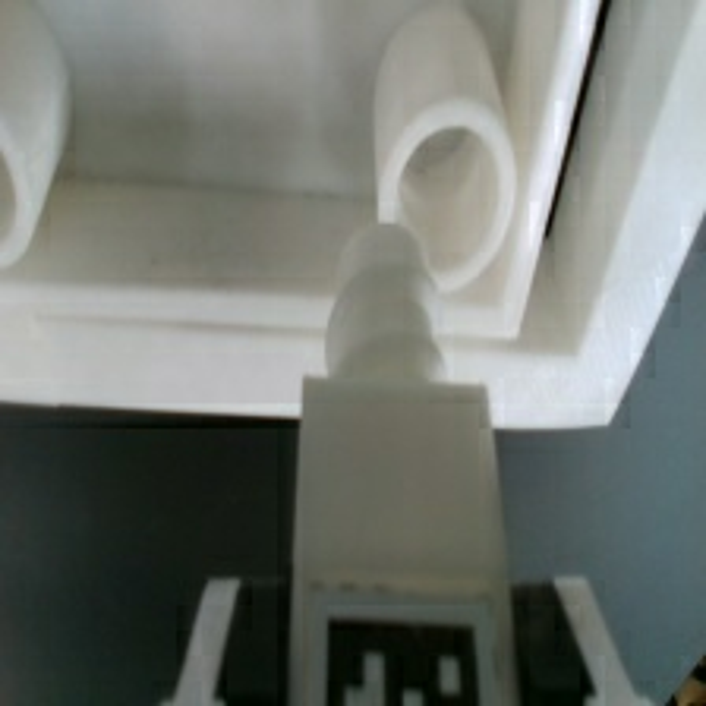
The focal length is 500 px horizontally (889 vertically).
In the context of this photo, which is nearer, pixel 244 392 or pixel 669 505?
pixel 244 392

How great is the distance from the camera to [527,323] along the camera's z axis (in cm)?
15.0

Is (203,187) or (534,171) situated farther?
(203,187)

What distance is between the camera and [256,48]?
134mm

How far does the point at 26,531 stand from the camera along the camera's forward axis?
0.232m

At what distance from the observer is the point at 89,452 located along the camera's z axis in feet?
0.683

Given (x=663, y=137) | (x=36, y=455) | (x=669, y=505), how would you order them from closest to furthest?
(x=663, y=137), (x=36, y=455), (x=669, y=505)

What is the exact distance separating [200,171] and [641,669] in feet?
1.019

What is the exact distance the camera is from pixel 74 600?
0.848ft

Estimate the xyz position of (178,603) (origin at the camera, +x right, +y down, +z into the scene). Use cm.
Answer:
(-9.4, 7.5, 26.1)

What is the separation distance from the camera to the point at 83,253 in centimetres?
13.7

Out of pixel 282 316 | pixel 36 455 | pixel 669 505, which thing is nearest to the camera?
pixel 282 316

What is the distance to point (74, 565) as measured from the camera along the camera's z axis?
0.245 m

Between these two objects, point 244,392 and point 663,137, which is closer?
point 663,137

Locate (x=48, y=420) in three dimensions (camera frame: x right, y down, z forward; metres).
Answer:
(-0.123, 0.016, 0.199)

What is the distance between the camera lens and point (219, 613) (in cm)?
7.8

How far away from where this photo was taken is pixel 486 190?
0.426 ft

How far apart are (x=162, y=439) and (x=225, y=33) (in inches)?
4.33

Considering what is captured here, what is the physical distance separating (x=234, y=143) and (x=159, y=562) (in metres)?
0.149

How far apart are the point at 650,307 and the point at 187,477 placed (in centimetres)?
17.8

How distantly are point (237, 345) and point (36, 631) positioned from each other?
0.692 feet

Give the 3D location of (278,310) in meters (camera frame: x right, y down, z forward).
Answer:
(-0.022, -0.006, 0.138)

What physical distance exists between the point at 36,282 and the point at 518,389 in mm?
138
